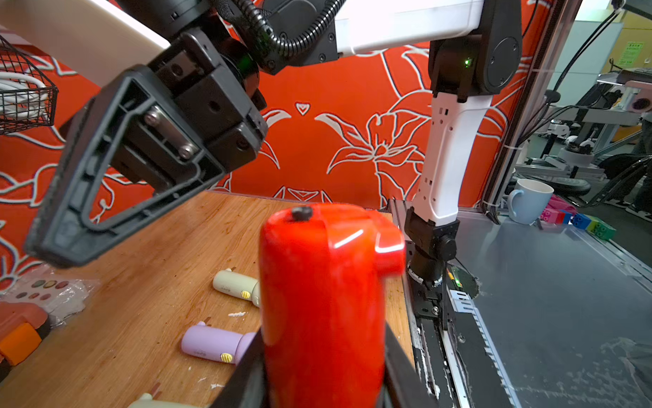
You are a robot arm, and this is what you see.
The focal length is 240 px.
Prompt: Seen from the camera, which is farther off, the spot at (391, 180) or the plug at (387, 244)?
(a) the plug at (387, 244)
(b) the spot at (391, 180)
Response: b

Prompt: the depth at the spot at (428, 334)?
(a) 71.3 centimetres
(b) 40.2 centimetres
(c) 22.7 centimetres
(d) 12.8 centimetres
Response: b

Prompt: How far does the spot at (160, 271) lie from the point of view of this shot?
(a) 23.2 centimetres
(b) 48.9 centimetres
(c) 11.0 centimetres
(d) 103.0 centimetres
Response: b

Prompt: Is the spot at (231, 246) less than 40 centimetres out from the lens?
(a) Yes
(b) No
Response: b

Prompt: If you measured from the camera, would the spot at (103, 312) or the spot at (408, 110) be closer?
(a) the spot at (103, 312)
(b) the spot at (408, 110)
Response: a

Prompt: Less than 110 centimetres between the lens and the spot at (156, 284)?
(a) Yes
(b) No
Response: a

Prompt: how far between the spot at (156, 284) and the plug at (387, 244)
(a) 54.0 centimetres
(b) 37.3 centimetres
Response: a

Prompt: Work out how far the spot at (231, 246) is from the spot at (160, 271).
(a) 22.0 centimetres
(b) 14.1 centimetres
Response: b

